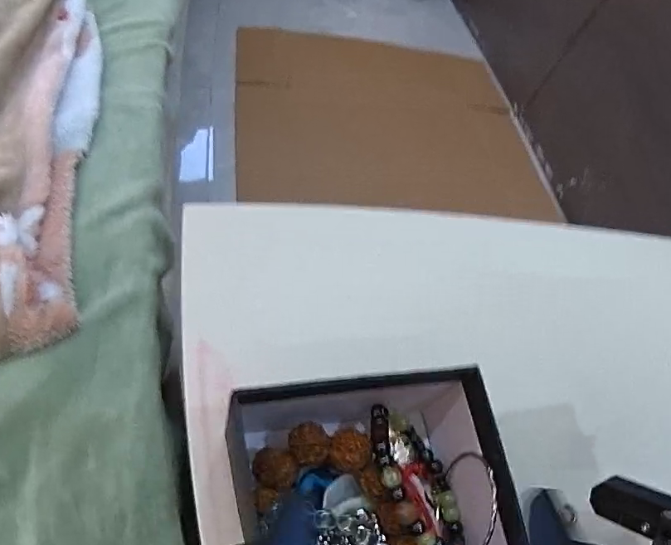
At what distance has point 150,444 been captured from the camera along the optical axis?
223mm

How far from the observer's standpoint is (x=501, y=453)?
0.190 m

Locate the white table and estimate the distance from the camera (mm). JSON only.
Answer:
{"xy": [436, 298], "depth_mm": 297}

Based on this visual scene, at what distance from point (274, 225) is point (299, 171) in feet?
2.214

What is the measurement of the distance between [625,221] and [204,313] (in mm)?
902

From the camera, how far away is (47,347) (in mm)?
227

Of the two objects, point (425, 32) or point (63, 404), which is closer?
point (63, 404)

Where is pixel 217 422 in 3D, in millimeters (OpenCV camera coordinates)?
(-56, 68, 227)

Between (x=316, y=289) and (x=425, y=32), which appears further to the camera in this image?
(x=425, y=32)

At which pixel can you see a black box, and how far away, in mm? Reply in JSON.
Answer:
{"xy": [381, 537], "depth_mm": 191}

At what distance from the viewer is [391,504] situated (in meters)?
0.197

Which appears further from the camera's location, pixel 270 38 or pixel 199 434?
pixel 270 38

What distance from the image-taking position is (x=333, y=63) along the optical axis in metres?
1.166

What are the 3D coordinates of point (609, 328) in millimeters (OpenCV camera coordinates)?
(191, 34, 320)

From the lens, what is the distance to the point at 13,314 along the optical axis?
0.690 feet

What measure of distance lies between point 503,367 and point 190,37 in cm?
114.2

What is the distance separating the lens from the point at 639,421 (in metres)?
0.284

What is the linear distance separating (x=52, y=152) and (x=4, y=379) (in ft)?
0.460

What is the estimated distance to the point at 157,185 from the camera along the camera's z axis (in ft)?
1.049
